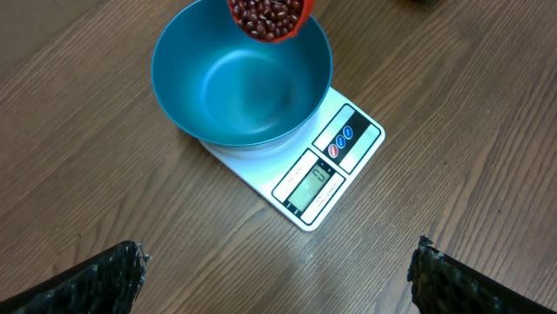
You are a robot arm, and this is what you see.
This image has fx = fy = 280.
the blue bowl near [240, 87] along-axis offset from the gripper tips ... 9.9 in.
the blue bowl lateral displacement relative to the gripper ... 1.7 in to the left.
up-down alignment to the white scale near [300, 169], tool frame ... 3.0 in down.
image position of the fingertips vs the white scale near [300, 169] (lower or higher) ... Lower.
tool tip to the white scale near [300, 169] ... 8.6 in.
